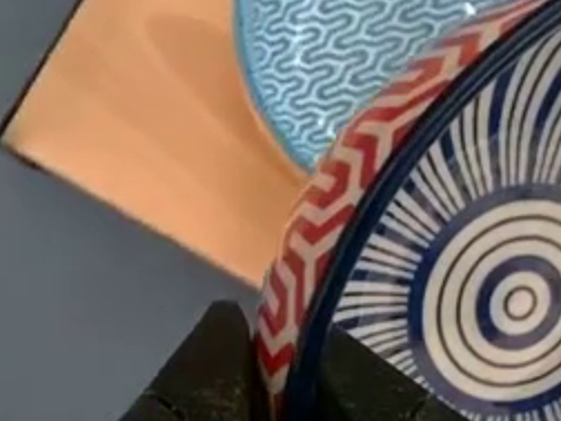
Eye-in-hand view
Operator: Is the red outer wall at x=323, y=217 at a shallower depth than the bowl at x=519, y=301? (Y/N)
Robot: Y
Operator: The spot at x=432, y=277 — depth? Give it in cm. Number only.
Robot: 13.2
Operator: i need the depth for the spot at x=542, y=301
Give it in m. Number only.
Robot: 0.141
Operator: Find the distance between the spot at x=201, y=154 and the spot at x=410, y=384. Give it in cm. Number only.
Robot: 17.8
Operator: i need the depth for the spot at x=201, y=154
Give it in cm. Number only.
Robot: 24.9
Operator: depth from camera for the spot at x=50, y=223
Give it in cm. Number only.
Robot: 28.1
